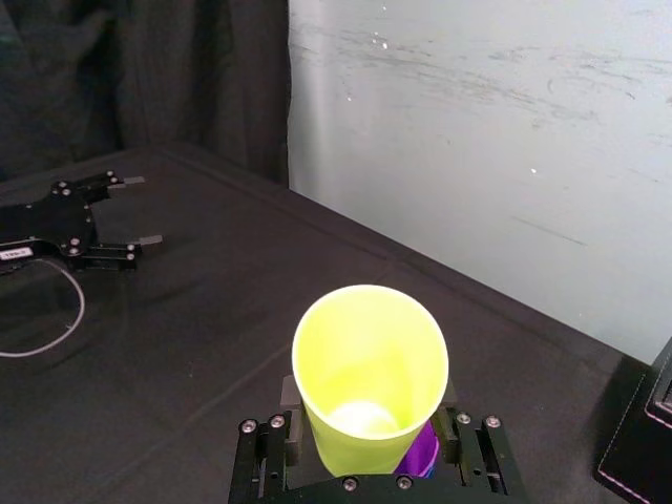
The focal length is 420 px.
Relative to the camera, point <494, 126> sits at a depth of 668 mm.
Seen from the camera, point <84, 273> lies at a depth of 487 mm.
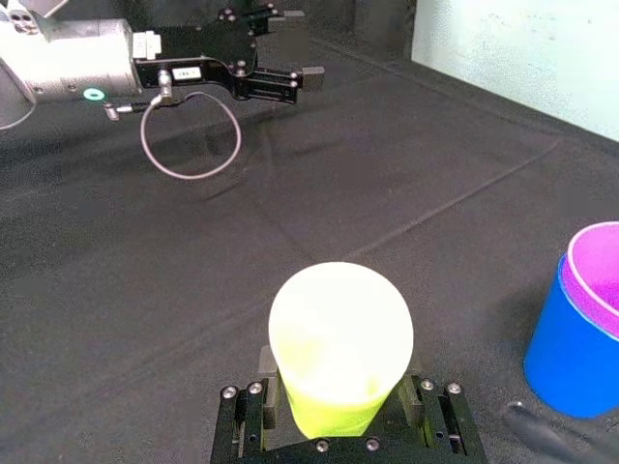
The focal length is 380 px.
Relative to the camera, point <334, 192> sits at a depth of 360 mm.
Seen from the camera, point <45, 200> lies at a depth of 379 mm.
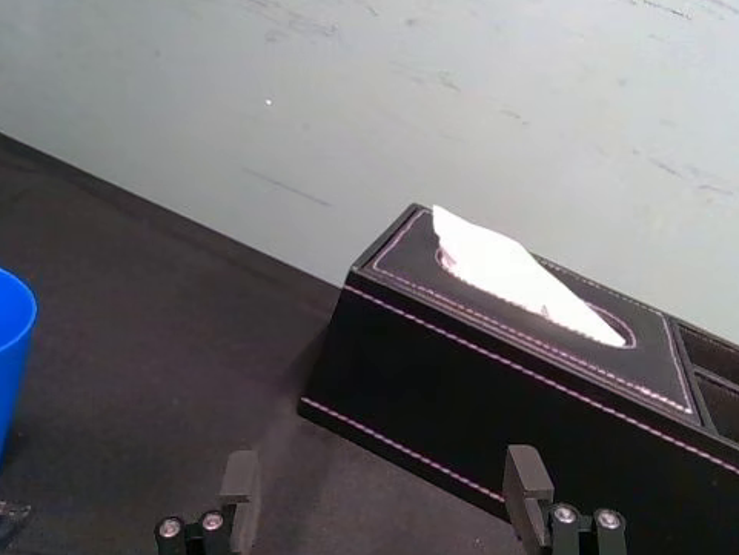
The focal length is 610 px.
Relative to the camera, point <603, 203> sits at a depth of 632 mm.
Seen from the camera, point <414, 73> lies at a depth of 643 mm.
